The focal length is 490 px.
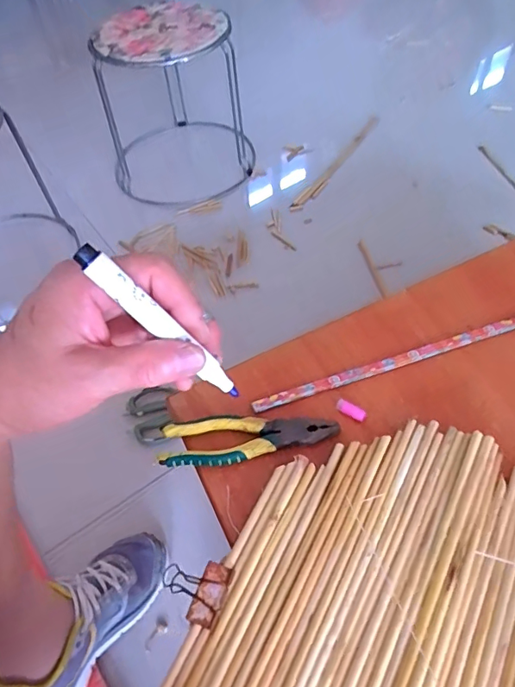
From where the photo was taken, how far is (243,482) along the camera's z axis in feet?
1.65

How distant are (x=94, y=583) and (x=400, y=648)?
38.5 cm

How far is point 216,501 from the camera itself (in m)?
0.49

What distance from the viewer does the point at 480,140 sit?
1229 mm

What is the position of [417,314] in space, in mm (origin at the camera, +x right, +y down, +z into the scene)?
(197, -35, 603)

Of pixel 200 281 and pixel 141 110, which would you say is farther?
pixel 141 110

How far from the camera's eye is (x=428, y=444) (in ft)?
1.62

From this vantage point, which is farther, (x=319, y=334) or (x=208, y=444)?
(x=319, y=334)

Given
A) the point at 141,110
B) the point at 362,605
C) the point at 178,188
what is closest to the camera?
the point at 362,605

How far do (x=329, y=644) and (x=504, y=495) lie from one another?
0.689 ft

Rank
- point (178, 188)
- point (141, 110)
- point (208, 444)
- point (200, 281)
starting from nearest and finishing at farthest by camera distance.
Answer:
point (208, 444) → point (200, 281) → point (141, 110) → point (178, 188)

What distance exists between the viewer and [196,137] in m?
1.48

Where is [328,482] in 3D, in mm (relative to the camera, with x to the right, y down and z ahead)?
(69, 135, 476)

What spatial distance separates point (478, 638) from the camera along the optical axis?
0.39m

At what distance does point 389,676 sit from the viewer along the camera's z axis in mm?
387

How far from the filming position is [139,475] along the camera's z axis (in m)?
0.76

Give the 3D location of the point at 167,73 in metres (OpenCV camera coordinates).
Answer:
(-0.220, -0.660, 1.201)

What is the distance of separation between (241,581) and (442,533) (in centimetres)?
18.4

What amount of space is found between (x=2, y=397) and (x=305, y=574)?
315 mm

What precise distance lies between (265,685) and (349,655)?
0.235 feet

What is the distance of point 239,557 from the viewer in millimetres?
442

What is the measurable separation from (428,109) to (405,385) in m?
1.07

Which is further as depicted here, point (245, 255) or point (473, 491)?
point (245, 255)
